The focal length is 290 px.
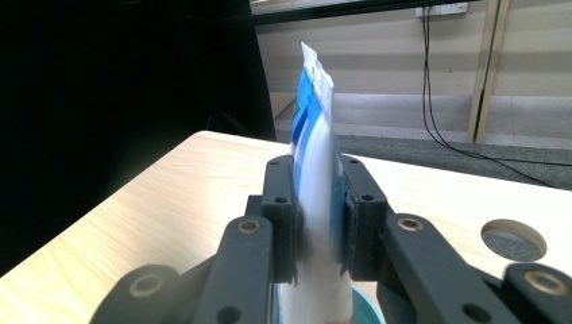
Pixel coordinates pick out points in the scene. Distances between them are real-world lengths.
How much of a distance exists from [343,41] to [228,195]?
1245mm

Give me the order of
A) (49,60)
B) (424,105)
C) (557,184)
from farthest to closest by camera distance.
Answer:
(424,105)
(557,184)
(49,60)

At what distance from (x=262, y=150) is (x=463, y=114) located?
4.211 feet

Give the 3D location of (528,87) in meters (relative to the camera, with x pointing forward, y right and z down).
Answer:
(1.190, 0.997, -0.309)

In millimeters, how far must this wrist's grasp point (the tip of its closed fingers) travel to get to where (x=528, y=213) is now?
310

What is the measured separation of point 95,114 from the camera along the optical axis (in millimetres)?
1171

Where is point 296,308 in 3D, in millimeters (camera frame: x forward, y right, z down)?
(91, 4, 45)

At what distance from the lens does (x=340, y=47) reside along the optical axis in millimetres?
1465

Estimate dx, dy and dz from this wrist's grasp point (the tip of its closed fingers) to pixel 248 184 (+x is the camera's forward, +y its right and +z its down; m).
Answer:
(0.333, -0.063, 0.025)

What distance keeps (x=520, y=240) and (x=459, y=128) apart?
1.357 meters

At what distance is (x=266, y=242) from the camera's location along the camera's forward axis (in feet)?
0.214

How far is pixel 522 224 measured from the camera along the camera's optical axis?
0.961ft

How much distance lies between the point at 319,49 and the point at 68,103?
3.752 feet

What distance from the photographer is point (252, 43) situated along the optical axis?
1.274m

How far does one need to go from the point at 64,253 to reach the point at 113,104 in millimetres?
984

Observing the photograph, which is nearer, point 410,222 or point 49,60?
point 410,222

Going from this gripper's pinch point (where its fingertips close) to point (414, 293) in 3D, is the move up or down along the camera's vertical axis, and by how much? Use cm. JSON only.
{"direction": "down", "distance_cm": 1.7}

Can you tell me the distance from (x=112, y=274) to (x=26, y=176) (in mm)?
944

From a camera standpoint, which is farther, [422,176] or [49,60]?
[49,60]

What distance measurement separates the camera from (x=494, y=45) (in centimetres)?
114.9

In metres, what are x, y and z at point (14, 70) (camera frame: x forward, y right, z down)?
(0.950, -0.883, -0.299)

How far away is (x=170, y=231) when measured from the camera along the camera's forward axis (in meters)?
0.400

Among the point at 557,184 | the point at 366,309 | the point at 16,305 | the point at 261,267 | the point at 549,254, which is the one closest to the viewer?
the point at 261,267

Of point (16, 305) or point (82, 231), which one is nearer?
point (16, 305)

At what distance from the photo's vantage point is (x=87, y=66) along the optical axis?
1.126 m

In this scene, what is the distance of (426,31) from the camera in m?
1.233

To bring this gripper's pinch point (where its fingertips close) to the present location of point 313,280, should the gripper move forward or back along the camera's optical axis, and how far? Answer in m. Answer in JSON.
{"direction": "back", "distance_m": 0.026}
